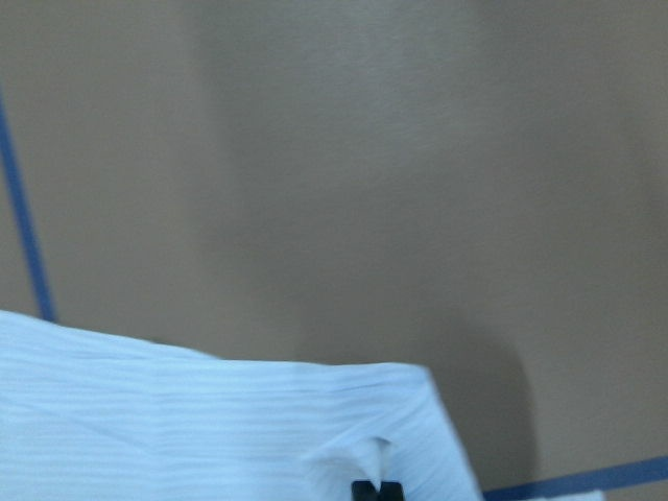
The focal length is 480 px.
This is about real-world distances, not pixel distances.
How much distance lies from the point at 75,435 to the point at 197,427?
0.070 meters

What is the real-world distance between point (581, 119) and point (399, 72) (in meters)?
0.084

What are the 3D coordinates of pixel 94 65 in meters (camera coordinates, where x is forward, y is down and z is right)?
(0.255, -0.097, -0.127)

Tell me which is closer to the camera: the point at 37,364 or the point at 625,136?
the point at 625,136

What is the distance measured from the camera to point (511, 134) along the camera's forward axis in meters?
0.218

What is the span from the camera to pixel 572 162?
213mm

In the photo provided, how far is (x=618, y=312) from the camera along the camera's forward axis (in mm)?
210

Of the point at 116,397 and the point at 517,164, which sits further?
the point at 116,397

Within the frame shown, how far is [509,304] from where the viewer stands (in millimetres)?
218

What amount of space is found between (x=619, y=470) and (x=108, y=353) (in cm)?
25.0

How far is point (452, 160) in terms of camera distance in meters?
0.222

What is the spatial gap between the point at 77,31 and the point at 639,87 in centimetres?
27.7

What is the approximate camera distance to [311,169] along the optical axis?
234 millimetres

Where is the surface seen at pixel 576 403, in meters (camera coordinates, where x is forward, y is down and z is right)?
(0.213, 0.068, 0.107)

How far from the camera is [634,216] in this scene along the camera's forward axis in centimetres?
20.9

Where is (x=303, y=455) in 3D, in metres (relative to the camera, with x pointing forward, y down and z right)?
(0.231, 0.099, -0.015)

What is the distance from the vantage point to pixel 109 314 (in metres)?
0.253

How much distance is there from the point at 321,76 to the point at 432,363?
0.480 ft

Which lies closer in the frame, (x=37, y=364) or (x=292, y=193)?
(x=292, y=193)

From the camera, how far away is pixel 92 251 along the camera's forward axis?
255 millimetres

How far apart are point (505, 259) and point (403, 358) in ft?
0.214
